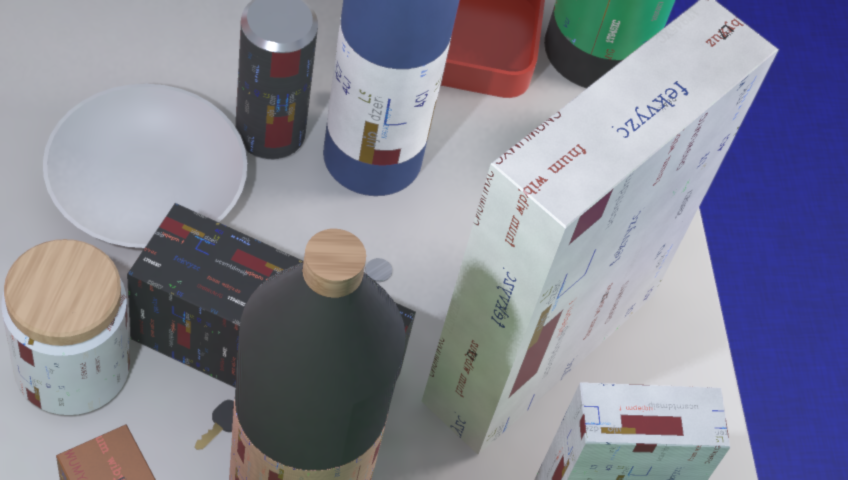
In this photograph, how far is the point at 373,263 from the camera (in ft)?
3.66

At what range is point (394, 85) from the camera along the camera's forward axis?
103.9 cm

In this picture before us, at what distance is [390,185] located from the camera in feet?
3.74

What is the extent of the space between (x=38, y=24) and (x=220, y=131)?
18.2cm

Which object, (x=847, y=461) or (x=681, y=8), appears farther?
(x=681, y=8)

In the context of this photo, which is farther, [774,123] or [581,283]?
[774,123]

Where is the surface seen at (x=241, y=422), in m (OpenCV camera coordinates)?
(-0.102, 0.102, 0.859)

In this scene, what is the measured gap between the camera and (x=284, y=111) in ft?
3.62

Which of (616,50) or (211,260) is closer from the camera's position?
(211,260)

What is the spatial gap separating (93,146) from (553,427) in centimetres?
39.2

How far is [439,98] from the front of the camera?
3.964 ft

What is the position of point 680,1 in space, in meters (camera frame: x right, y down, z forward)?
(0.373, -0.346, 2.236)

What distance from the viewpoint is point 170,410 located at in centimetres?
103.3

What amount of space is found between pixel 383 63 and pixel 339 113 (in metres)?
0.08

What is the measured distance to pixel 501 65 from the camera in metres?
1.23

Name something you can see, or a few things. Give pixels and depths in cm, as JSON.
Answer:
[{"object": "coin", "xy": [379, 269], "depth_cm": 111.3}, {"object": "jar", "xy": [66, 326], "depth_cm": 93.5}]

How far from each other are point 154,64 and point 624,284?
0.41 m

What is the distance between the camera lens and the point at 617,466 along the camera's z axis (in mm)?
913
